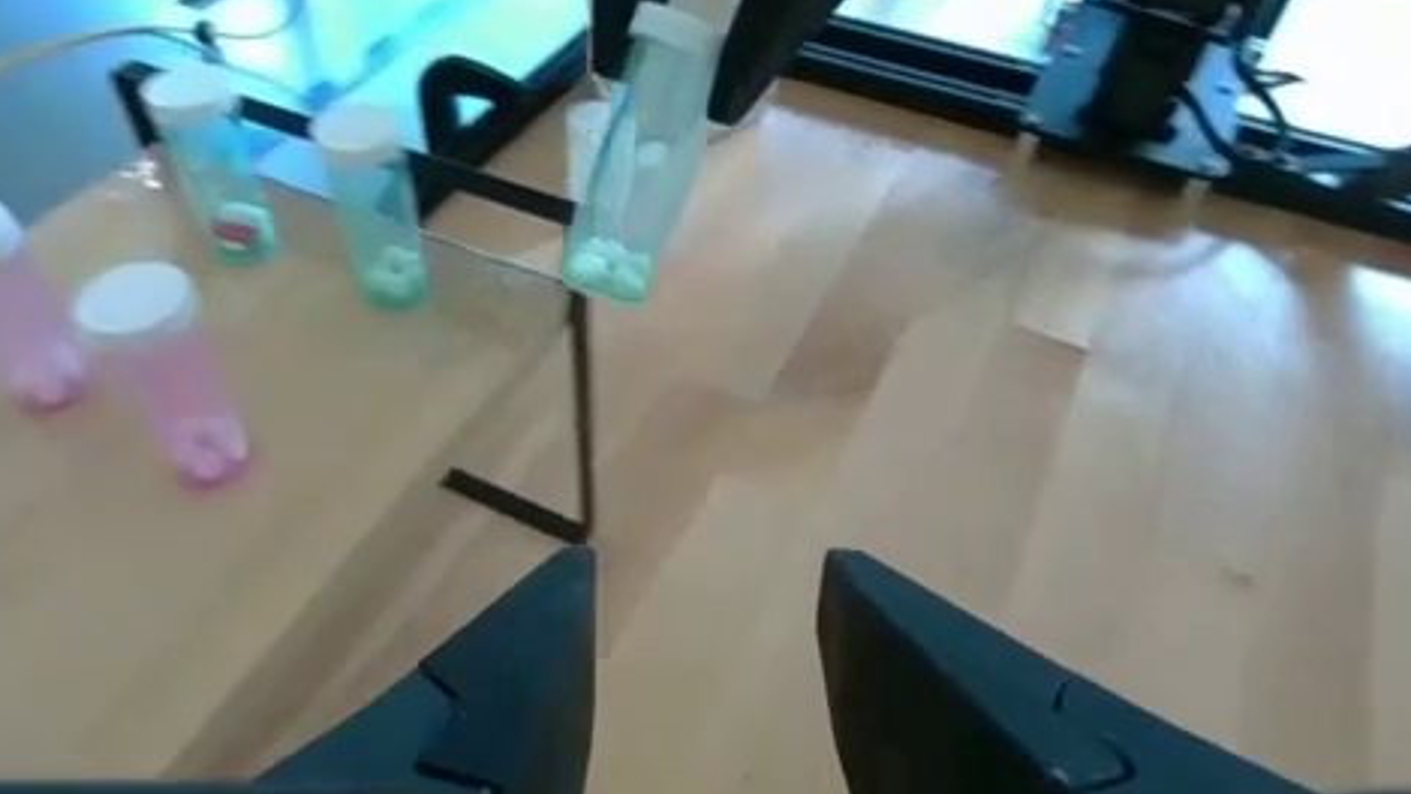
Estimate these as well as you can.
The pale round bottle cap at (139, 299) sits 0.240 m from the camera.
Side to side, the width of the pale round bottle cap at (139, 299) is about 0.028 m.
